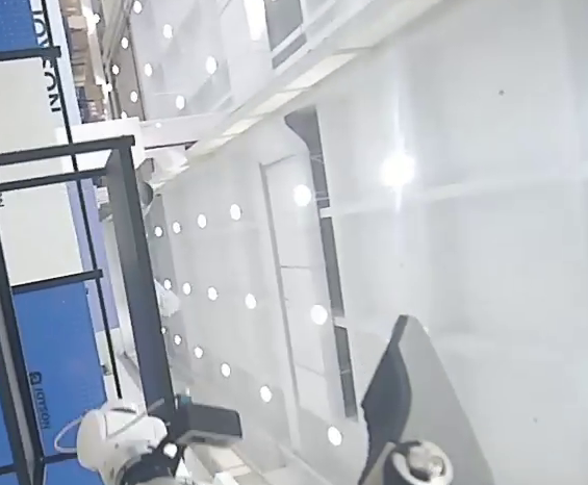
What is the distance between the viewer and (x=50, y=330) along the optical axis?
112.02 inches

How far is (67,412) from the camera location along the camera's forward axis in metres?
2.90

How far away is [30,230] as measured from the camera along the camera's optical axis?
109.65 inches

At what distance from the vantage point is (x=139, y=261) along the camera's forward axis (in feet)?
3.32

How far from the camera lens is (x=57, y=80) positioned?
9.463ft

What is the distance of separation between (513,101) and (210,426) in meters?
4.93

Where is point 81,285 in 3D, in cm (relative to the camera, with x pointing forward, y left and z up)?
(293.7, 130.5, -25.6)

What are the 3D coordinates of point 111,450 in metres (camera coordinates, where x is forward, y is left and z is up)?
(0.505, 0.195, -0.230)

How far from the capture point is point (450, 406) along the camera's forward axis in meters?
0.11

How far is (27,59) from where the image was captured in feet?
9.16

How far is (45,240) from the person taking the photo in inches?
111.43

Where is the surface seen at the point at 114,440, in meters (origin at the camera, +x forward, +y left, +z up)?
(0.517, 0.195, -0.223)

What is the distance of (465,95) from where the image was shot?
5.06 meters
